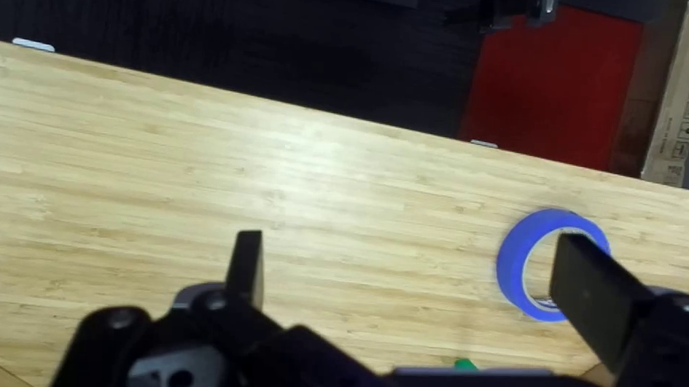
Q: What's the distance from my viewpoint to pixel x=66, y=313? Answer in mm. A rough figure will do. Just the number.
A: 421
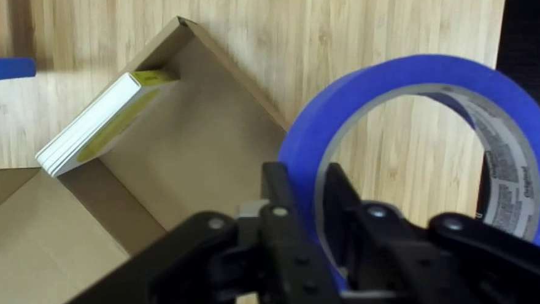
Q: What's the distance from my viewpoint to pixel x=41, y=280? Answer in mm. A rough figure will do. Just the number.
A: 306
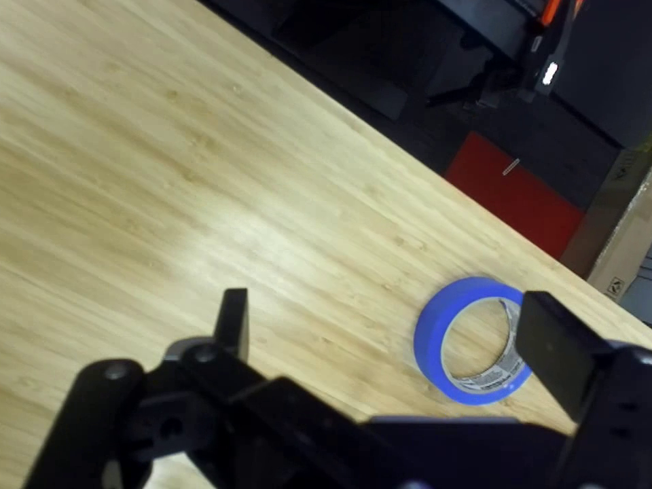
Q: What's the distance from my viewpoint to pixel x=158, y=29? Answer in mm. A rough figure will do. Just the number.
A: 321
